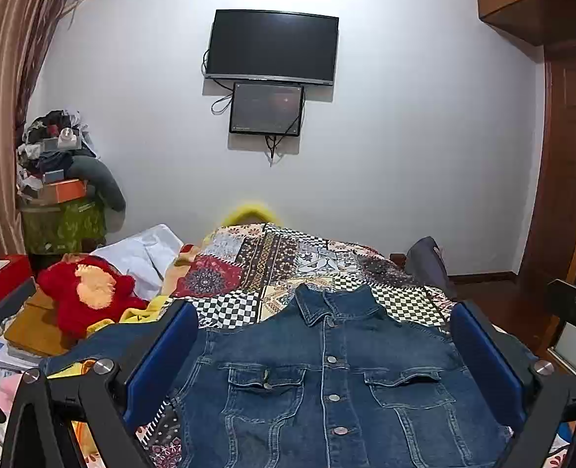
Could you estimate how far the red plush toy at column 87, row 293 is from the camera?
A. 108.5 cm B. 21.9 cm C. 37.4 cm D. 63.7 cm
D
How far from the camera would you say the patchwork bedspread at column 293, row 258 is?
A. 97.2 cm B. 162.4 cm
A
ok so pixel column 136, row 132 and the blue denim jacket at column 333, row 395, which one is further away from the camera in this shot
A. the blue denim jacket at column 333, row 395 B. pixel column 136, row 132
B
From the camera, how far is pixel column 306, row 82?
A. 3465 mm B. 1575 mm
B
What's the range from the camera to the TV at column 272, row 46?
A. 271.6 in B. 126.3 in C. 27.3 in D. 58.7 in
D
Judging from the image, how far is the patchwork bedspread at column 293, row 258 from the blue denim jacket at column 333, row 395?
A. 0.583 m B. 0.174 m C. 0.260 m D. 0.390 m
A
